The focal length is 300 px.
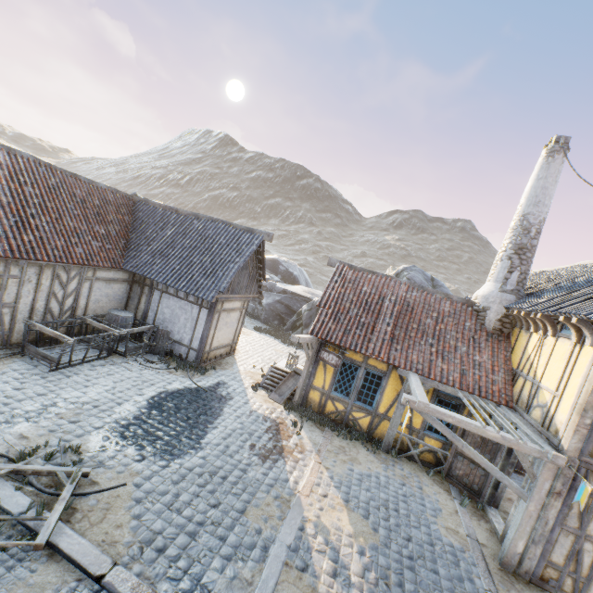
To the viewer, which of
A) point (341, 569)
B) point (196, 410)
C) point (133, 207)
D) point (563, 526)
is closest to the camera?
point (341, 569)

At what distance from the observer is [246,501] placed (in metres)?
6.32

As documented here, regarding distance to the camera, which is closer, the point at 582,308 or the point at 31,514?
the point at 31,514

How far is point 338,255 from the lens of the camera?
79.2 m

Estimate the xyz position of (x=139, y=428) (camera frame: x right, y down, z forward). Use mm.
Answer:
(-3987, 3352, 7527)

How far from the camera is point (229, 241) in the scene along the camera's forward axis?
12.7 m

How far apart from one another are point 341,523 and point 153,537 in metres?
3.83

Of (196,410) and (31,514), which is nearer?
(31,514)

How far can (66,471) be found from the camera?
554 cm

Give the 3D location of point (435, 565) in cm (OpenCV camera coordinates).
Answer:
(289, 561, 618)

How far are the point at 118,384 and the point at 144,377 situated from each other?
0.92 meters

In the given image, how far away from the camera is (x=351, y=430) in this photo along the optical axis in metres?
10.5

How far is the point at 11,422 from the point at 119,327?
5.44m

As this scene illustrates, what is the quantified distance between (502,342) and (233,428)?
30.9 ft

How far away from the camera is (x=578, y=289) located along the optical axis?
8.52 metres

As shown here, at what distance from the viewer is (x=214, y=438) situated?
26.3ft

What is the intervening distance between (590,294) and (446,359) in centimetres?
407

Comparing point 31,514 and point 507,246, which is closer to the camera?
point 31,514

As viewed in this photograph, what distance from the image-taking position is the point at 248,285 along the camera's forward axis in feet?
46.2

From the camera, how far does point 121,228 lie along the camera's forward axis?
1302 centimetres

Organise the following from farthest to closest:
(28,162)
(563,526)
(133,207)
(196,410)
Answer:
(133,207) → (28,162) → (196,410) → (563,526)

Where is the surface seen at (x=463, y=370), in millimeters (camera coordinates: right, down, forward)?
(5442, 2397, 9648)

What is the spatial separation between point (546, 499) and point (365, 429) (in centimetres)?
502
